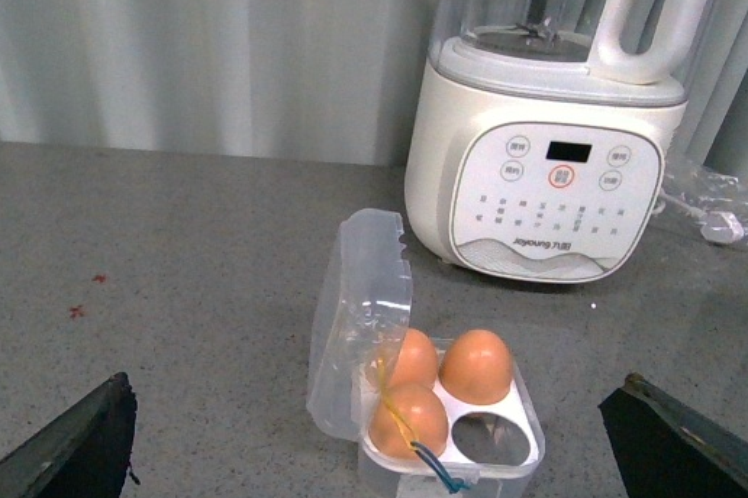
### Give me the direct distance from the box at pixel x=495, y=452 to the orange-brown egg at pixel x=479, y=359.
~0.051 m

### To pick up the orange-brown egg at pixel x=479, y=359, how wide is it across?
~0.040 m

